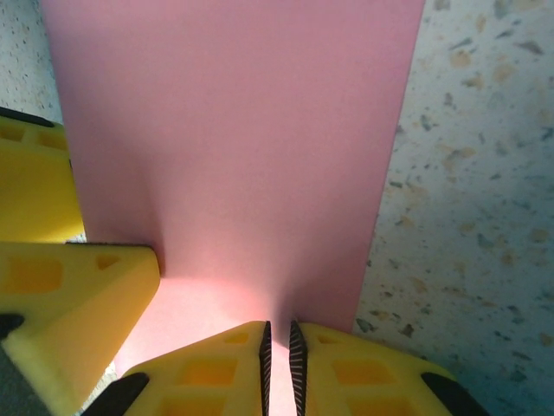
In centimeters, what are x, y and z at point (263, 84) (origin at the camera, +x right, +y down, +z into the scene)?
(-0.3, -2.6, 7.0)

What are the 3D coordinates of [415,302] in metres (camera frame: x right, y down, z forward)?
(0.028, 0.019, 0.069)

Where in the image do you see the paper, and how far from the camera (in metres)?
[234,130], 0.076 metres

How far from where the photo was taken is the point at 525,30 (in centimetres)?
4.8

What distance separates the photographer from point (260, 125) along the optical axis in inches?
2.89

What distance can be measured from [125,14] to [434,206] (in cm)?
7.7

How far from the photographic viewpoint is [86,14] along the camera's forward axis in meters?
0.078

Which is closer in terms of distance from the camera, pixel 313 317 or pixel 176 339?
pixel 313 317

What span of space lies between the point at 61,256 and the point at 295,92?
6.3 cm

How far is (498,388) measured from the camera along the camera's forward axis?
6.4cm

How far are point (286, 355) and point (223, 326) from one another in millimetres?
21

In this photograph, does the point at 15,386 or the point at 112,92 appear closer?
the point at 15,386

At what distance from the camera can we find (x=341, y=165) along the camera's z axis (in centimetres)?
6.9

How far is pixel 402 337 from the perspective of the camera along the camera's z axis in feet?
0.240

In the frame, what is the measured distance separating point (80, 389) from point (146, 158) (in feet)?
0.186

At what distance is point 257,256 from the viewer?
0.283 feet

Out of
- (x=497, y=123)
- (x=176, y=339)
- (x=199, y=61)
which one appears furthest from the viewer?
(x=176, y=339)

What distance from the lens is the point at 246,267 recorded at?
0.089 m
